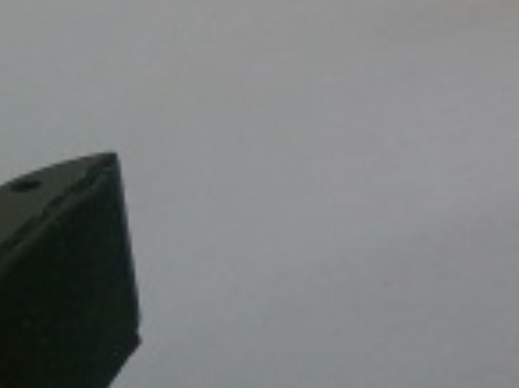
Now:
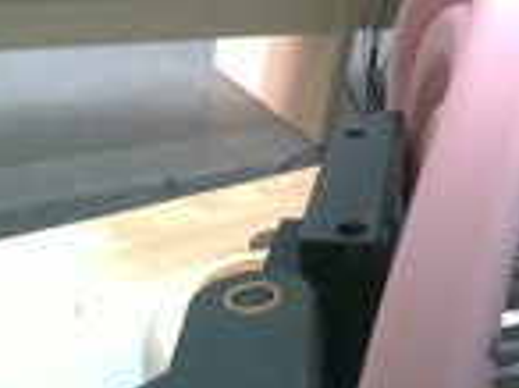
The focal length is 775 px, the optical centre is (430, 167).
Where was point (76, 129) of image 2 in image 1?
out of view
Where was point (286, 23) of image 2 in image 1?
out of view
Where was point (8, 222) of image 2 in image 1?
hidden
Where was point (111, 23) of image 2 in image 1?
out of view
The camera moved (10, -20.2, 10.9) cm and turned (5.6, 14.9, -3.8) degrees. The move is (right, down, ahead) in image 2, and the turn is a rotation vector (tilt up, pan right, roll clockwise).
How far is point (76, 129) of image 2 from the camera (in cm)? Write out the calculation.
Match in image 1: out of view, so can't triangulate
Depth by eye ≈ 191.0 cm
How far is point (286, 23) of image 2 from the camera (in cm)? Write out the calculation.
Match in image 1: out of view, so can't triangulate
Depth by eye ≈ 184.4 cm
